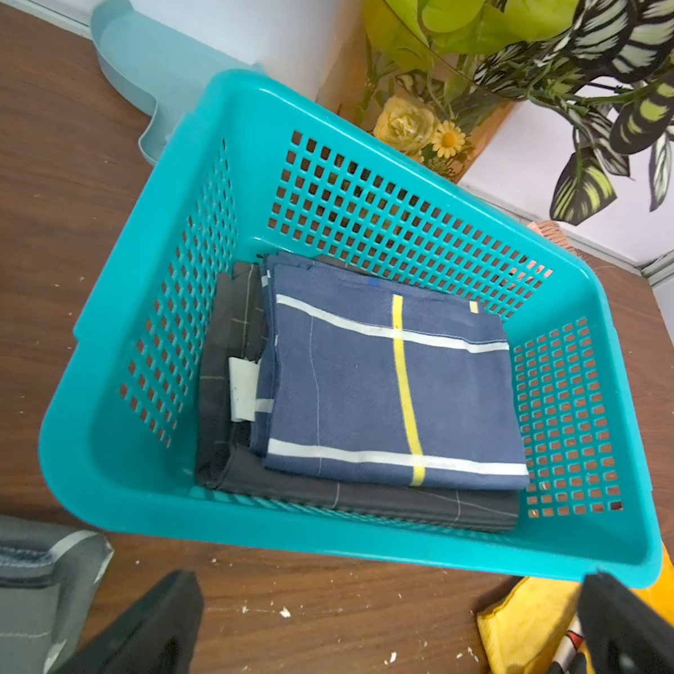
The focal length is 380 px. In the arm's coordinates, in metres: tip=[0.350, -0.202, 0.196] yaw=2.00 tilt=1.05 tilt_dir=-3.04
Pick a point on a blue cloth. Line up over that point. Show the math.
Blue cloth: at (390, 391)
Spot straight below the gripper: (248, 564)
Offset right in the picture ≈ 0.077 m
Offset up in the picture ≈ 0.109 m
Picture right, in the arm's axes = (cos(yaw), sin(yaw)) = (cos(2.00), sin(2.00)) = (-0.416, 0.909)
Picture up, in the arm's axes = (-sin(yaw), cos(yaw)) = (-0.909, -0.416)
Move = offset right · picture right + offset up · picture up = 0.077 · (-0.416, 0.909) + 0.109 · (-0.909, -0.416) = (-0.131, 0.025) m
Goal = tip + move = (0.350, -0.202) + (-0.131, 0.025) = (0.219, -0.177) m
Length of the move = √((-0.131)² + 0.025²) = 0.133 m
Lined up before moving (within 0.02 m)? 0.133 ≥ 0.02, so no
